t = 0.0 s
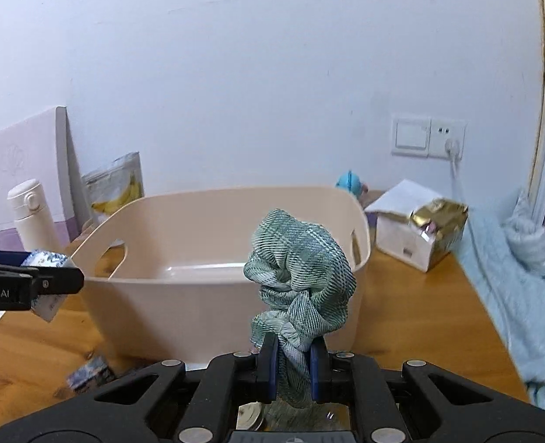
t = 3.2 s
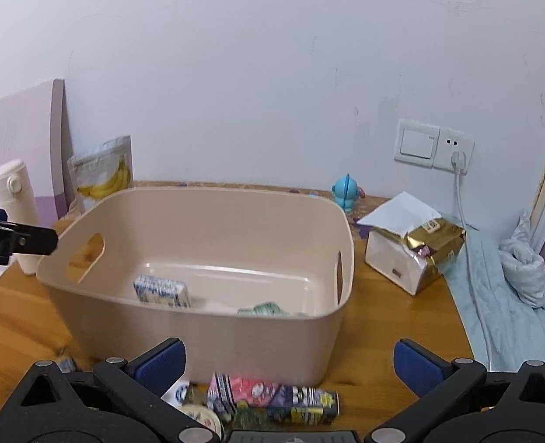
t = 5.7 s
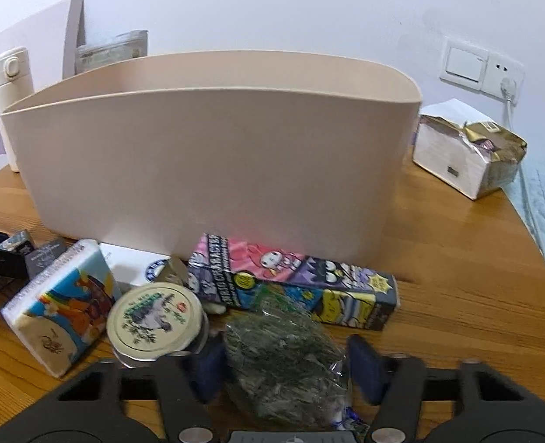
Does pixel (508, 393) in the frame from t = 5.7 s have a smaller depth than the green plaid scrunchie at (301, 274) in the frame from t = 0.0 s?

yes

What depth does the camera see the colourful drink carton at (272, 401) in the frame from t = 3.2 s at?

243 mm

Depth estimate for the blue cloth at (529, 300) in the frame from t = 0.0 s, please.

398 mm

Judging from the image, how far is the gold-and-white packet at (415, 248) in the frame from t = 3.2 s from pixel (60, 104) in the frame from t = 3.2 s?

846 mm

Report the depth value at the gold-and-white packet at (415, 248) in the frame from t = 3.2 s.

400 mm

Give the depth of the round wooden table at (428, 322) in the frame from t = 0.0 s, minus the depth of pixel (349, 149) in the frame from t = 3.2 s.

-326 mm

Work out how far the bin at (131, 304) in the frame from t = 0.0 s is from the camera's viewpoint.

260 mm

